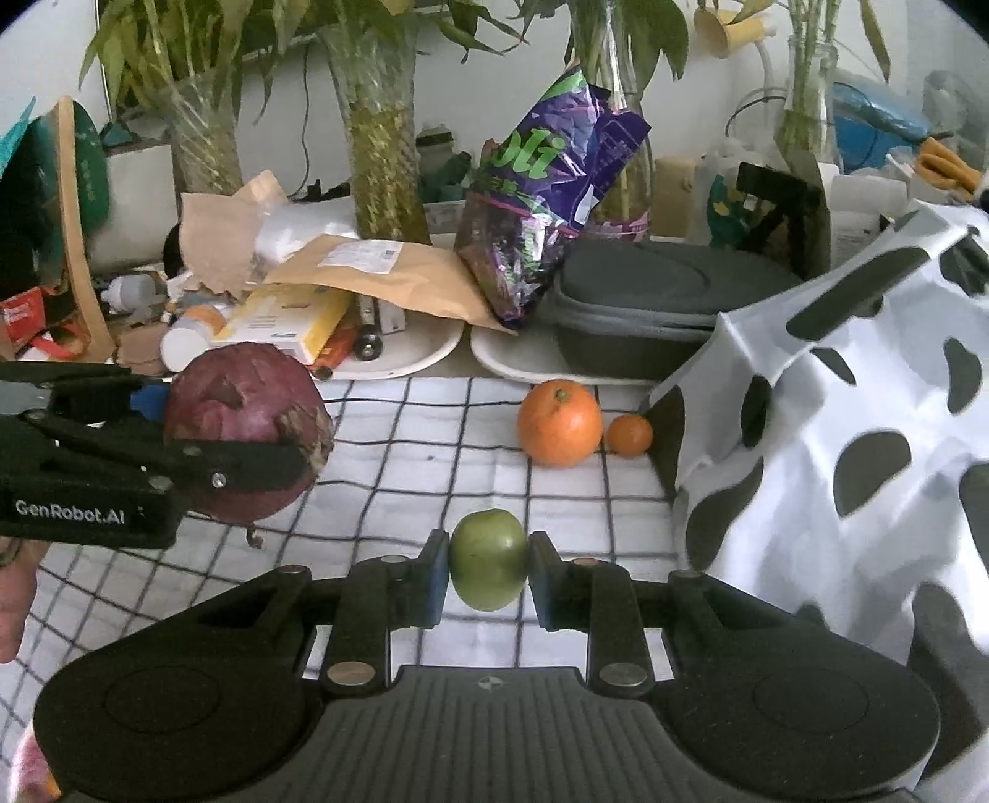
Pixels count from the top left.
Comparing the purple bag seen at 533,193 with the orange seen at 561,425, is it an error to call the purple bag seen at 533,193 the smaller one?
yes

If a lidar swept both from the same distance, which of the purple bag seen at 533,193 or the orange seen at 561,425 would it hit with more beams?
the purple bag

